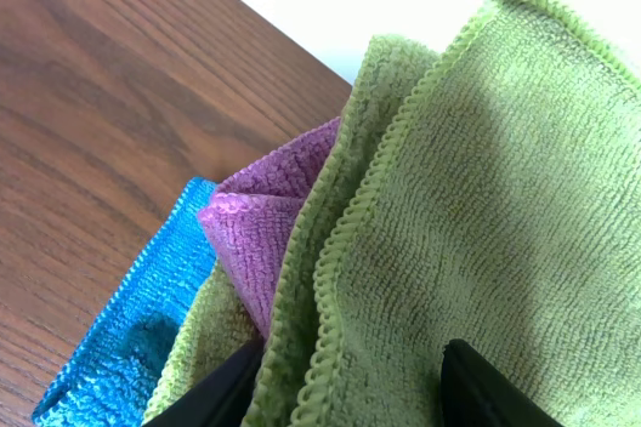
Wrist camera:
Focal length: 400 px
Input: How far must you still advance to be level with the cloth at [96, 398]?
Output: Something like 0.7 cm.
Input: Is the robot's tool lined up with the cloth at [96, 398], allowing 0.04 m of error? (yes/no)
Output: No.
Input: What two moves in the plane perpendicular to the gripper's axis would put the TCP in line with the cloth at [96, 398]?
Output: You'd move 7.4 cm left and 2.4 cm down.
